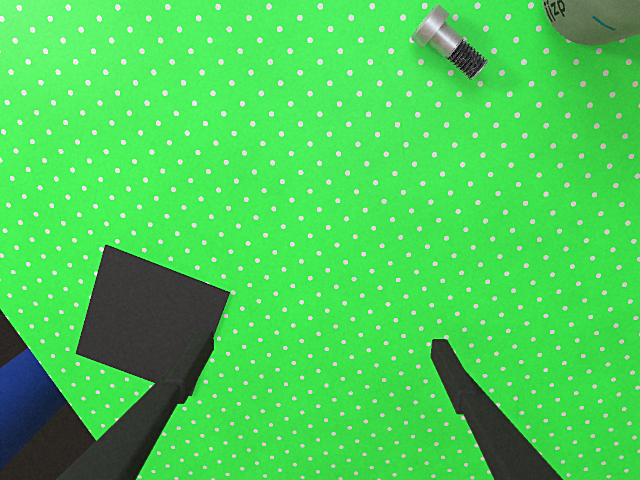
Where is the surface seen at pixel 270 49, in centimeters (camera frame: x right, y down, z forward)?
(-3.4, -12.9, 29.0)

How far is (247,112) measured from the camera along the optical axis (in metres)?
0.302

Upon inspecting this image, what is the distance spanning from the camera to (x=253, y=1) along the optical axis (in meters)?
0.283

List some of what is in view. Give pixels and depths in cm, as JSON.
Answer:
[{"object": "tile", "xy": [145, 315], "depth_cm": 34.5}, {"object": "bolt", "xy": [448, 42], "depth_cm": 26.6}]

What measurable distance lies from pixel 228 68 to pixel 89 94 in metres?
0.102

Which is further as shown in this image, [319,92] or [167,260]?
[167,260]

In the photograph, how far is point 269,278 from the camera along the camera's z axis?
13.17 inches

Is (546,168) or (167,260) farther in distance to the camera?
(167,260)

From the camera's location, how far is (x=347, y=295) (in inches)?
13.21

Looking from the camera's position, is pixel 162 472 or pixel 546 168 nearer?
pixel 546 168

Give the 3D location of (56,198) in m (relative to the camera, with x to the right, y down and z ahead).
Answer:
(-0.200, -0.031, 0.324)

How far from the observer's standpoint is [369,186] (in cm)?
31.2

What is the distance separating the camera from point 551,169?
303 millimetres

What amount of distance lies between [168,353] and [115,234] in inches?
4.16

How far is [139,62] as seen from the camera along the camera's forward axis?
29.6 centimetres

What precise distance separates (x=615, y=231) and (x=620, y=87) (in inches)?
3.96

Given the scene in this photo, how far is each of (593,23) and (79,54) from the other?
325 millimetres

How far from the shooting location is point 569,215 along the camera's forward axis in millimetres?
311
